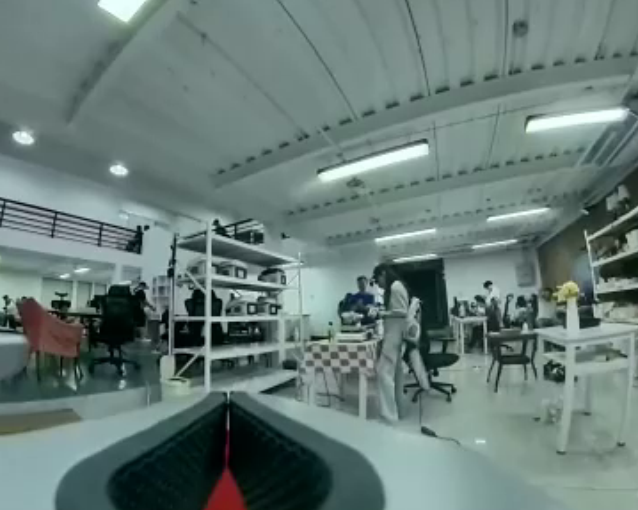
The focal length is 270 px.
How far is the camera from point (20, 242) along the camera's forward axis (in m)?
4.041

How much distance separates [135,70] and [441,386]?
15.980 feet

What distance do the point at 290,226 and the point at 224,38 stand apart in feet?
12.516

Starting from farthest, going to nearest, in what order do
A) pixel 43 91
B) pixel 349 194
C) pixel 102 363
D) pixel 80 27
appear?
1. pixel 349 194
2. pixel 102 363
3. pixel 43 91
4. pixel 80 27

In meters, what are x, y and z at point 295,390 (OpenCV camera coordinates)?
(-0.254, 1.971, 3.734)

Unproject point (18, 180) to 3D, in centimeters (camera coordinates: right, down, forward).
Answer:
(-742.8, -204.5, 388.9)

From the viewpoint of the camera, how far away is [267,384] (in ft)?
10.940

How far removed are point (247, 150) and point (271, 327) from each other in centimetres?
284.7

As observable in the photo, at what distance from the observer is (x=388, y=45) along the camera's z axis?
6.331 ft

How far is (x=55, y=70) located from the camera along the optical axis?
1220 millimetres

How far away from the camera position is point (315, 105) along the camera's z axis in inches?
98.89

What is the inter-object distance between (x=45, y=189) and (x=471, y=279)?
11.099 m

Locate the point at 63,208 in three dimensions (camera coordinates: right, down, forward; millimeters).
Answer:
(-6761, -1327, 4997)

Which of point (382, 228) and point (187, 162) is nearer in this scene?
point (187, 162)

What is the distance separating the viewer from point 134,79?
166.4 cm

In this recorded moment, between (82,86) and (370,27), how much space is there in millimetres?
2436

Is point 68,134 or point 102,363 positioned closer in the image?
point 68,134

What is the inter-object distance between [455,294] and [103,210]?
9714 millimetres

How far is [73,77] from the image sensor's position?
4.468 ft

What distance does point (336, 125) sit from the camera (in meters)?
2.852

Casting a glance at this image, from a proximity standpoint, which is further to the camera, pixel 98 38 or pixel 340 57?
pixel 340 57

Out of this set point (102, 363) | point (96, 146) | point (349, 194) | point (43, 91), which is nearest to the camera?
point (43, 91)

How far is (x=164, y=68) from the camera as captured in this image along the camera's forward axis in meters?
1.679
